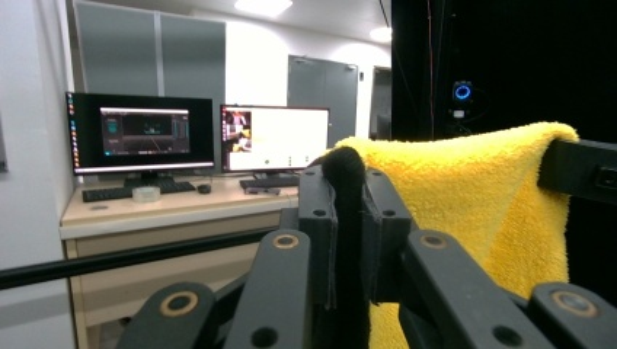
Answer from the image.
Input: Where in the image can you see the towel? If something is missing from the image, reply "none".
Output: 466,189
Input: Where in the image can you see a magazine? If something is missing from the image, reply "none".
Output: none
